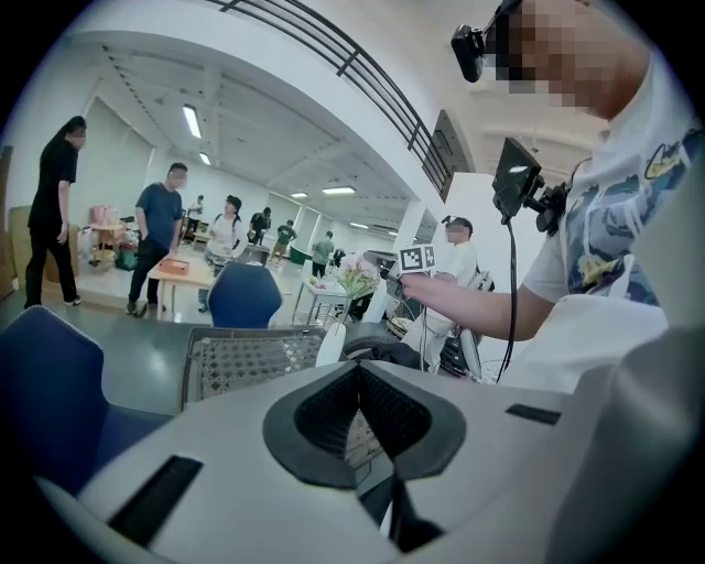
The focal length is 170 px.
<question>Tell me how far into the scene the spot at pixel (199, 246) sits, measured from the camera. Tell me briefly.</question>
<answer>Looks like 3.74 m.</answer>
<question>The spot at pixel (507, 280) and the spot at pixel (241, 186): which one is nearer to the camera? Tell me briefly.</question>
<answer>Should be the spot at pixel (507, 280).</answer>
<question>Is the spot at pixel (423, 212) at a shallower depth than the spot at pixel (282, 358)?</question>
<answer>no</answer>
